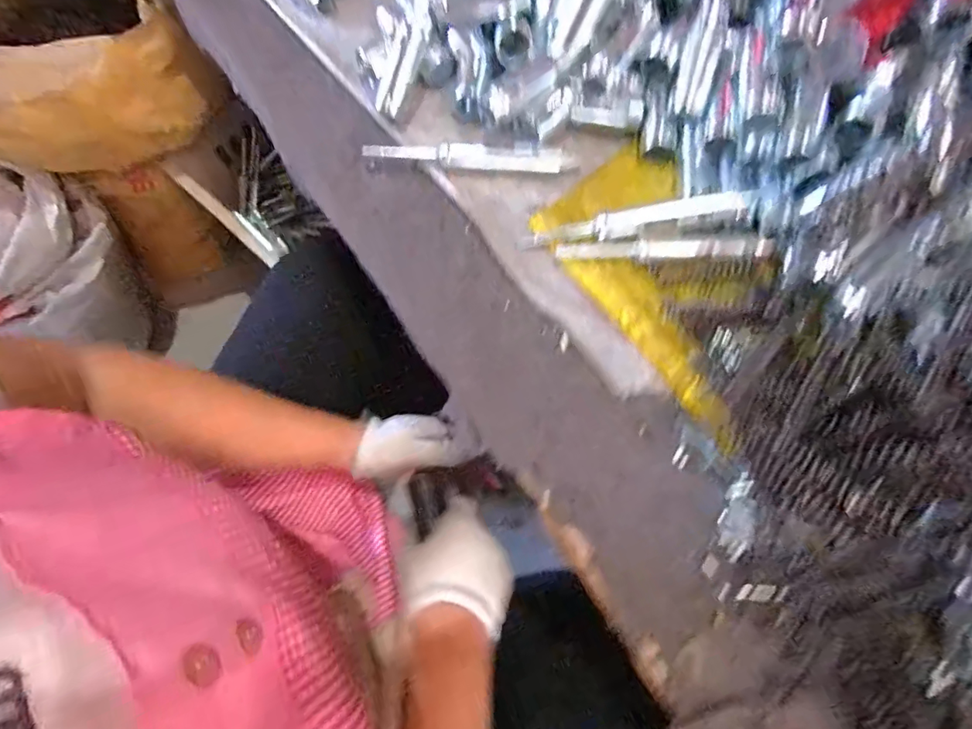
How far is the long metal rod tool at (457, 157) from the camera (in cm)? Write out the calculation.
Edge pixels: (361, 150), (577, 163)
Real size parallel to the image plane ~ 15.7 cm
Size in pixels = sqrt((577 - 361)**2 + (163 - 150)**2) = 216 px
Focal length ~ 490 px
Distance from the camera = focal length * real size / size in pixels = 490 * 15.7 / 216 = 35.6 cm
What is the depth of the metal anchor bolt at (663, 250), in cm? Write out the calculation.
Edge pixels: (553, 251), (774, 246)
Real size parallel to the image plane ~ 15.2 cm
Size in pixels = sqrt((774 - 553)**2 + (251 - 246)**2) = 221 px
Distance from the camera = focal length * real size / size in pixels = 490 * 15.2 / 221 = 33.7 cm
